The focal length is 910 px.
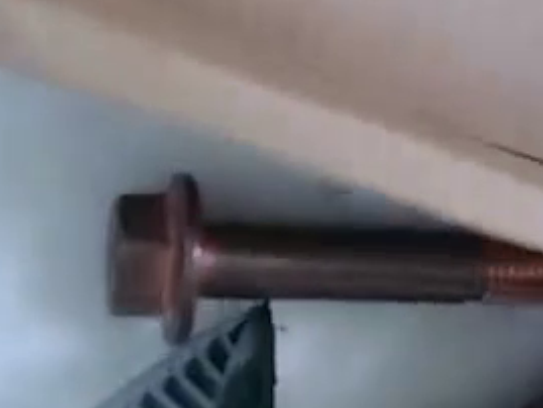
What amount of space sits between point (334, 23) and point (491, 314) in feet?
0.165

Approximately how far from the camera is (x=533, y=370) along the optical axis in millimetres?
140

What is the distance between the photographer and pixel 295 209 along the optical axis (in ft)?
0.429

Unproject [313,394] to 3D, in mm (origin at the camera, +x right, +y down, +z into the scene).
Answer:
(6, 28, 135)

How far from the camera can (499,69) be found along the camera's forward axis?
0.131 m

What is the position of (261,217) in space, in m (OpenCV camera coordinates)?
(-0.001, 0.002, 0.130)

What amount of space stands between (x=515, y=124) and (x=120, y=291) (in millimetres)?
62

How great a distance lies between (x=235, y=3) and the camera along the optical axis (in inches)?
4.89

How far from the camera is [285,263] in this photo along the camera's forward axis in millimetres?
125

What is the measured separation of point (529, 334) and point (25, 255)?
0.247 feet

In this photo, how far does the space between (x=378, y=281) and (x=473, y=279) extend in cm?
1.4

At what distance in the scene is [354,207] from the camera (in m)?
0.132

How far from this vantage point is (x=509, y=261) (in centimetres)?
13.1

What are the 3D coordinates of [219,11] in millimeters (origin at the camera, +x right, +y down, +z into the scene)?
(-7, -26, 124)

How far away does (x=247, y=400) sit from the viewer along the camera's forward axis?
11.4cm

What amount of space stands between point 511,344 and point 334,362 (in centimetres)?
2.8

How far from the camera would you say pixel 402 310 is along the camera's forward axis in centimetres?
13.5

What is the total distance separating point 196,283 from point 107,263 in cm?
1.3
